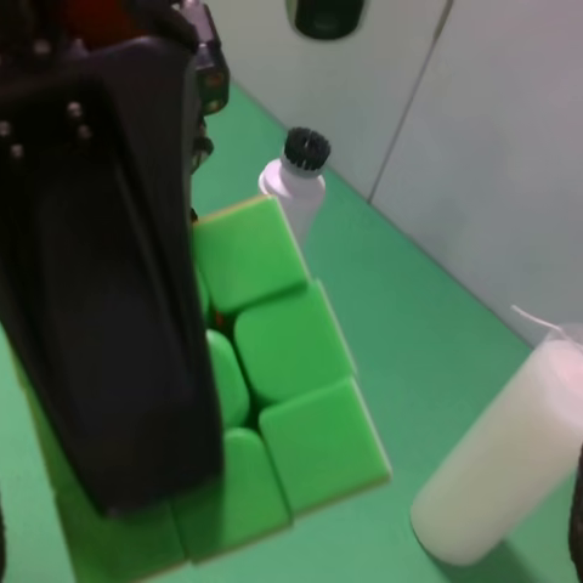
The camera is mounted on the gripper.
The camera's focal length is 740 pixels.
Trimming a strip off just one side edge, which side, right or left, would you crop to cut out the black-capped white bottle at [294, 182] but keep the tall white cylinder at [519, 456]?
left

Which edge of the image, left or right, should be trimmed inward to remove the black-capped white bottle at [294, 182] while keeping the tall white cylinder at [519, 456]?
left

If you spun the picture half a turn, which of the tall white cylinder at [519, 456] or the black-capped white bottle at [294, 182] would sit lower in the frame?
the black-capped white bottle

